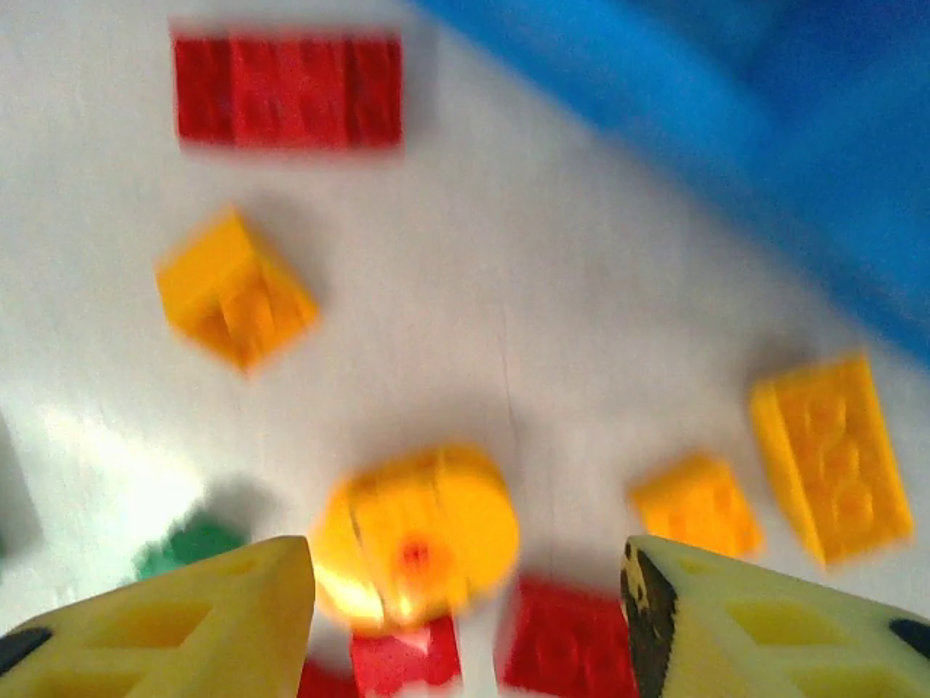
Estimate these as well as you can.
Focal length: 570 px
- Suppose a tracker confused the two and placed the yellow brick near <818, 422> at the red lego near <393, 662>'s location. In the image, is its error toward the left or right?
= left
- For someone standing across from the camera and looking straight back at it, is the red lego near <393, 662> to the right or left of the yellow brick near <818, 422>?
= right
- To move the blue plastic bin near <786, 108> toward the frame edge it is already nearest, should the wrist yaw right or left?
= left
